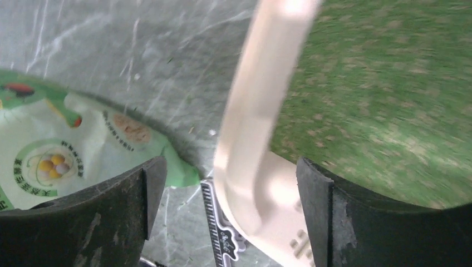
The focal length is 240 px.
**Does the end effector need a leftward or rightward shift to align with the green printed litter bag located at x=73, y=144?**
left

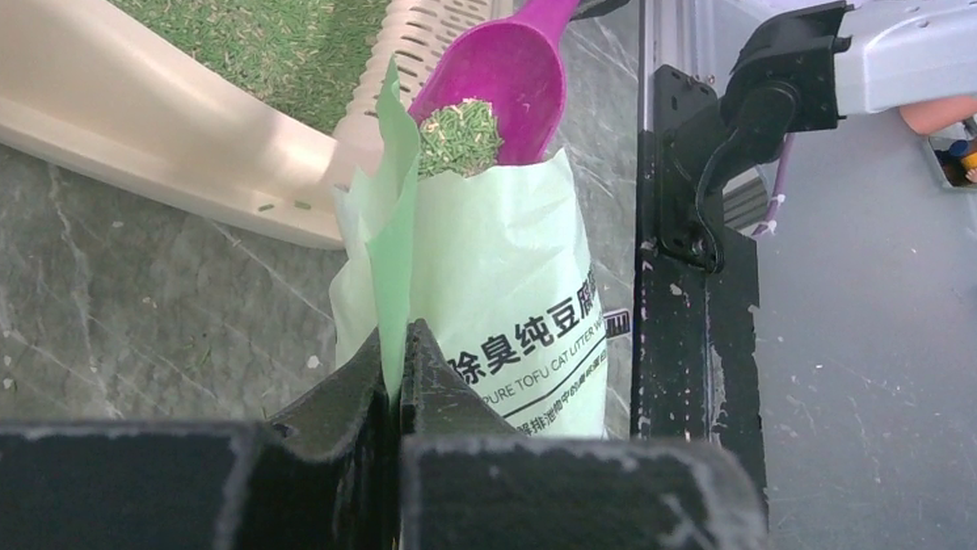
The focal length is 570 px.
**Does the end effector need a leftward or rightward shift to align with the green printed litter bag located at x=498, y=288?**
right

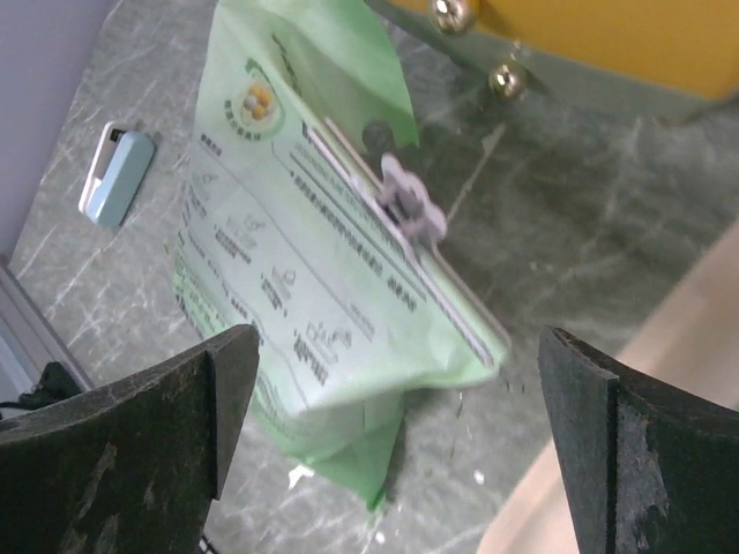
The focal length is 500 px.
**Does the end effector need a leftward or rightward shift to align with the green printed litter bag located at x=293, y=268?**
left

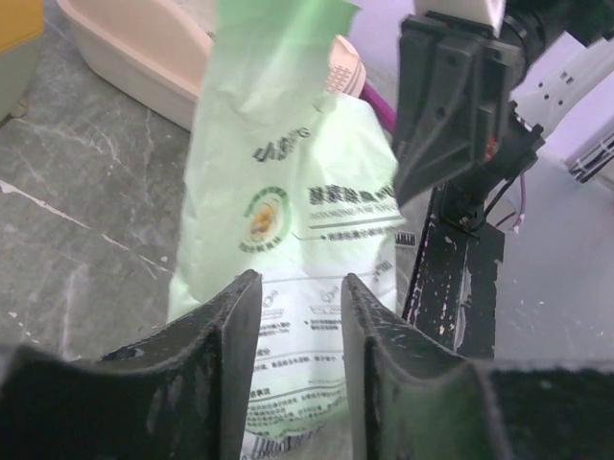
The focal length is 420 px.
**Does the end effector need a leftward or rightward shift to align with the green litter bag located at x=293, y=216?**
left

